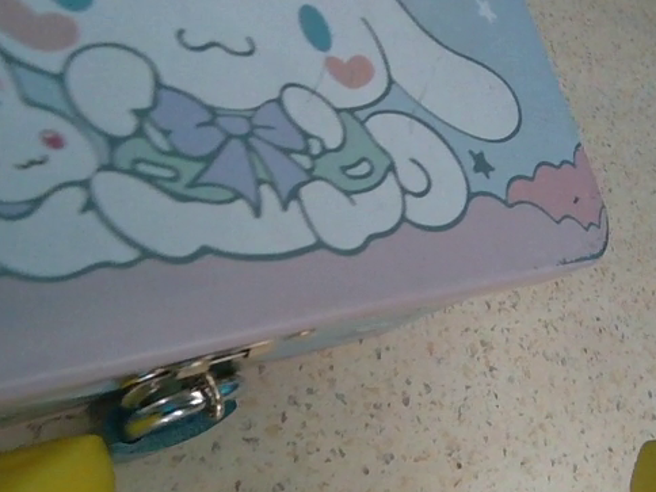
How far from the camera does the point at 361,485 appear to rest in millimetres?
140

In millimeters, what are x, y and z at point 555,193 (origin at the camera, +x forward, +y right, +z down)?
(104, 46, -11)

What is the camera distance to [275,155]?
0.070 m

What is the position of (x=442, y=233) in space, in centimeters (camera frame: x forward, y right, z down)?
(8.2, 1.8, -0.2)

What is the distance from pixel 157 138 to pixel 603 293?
23.2 centimetres

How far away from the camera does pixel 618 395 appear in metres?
0.216

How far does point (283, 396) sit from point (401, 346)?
0.146 feet

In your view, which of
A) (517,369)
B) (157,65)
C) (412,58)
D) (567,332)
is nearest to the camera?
(157,65)

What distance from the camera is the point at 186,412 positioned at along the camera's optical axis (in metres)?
0.105

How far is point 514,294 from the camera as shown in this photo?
0.666ft

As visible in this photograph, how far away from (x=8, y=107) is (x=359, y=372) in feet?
0.387

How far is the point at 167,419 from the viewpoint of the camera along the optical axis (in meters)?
0.104

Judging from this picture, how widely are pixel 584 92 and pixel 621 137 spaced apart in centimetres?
3.7

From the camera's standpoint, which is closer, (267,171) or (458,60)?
(267,171)

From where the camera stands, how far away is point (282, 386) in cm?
14.0

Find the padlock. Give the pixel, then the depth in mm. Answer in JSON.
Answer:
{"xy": [171, 407], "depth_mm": 103}

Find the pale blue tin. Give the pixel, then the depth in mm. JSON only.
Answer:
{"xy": [269, 125], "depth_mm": 72}

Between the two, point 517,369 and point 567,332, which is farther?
point 567,332

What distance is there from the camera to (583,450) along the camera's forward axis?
19.1 cm
